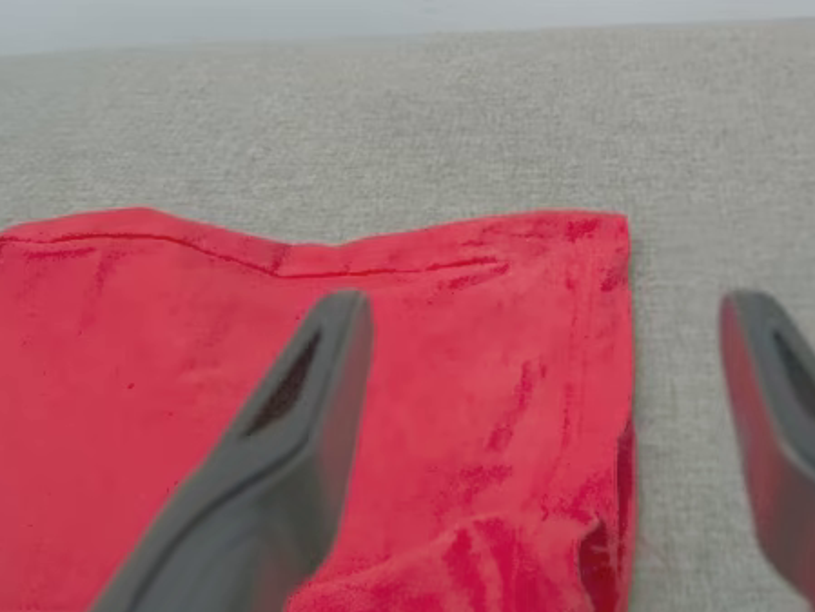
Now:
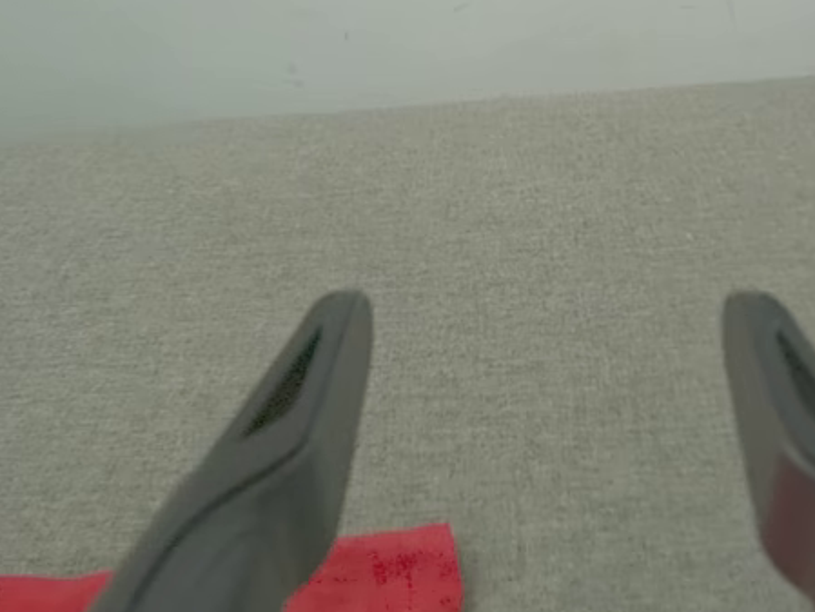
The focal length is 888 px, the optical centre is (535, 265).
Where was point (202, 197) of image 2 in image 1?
[366, 97]
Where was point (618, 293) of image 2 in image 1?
[758, 191]
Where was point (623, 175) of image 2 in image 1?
[760, 90]
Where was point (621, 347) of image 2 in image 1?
[762, 237]
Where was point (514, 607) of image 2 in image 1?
[669, 440]
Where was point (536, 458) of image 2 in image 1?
[686, 323]
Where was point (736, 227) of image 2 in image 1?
out of view
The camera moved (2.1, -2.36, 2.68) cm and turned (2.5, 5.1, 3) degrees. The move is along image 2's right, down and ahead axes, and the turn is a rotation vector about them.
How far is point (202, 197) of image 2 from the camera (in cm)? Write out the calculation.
Match in image 1: (366, 97)
Lens distortion: small
With the camera's turn undone = (366, 97) rotated by (-2.5, -5.1, -3) degrees = (276, 145)
Shift in x = 276 - 202 = 74 px
Pixels from centre = 276 - 535 = -259 px
Depth = (focal length * move right - pixels from centre * move ahead) / shift = (888 * 2.1 - (-259) * 2.68) / 74 = (1864.8 - (-694.12)) / 74 = 2558.92 / 74 = 34.6 cm
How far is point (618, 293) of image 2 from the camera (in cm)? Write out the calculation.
Match in image 1: (758, 191)
Lens distortion: small
With the camera's turn undone = (758, 191) rotated by (-2.5, -5.1, -3) degrees = (672, 222)
Shift in y = 222 - 293 = -71 px
Pixels from centre = 222 - 265 = -43 px
Depth = (focal length * move down - pixels from centre * move ahead) / shift = (888 * (-2.36) - (-43) * 2.68) / (-71) = (-2095.68 - (-115.24)) / (-71) = -1980.44 / (-71) = 27.9 cm
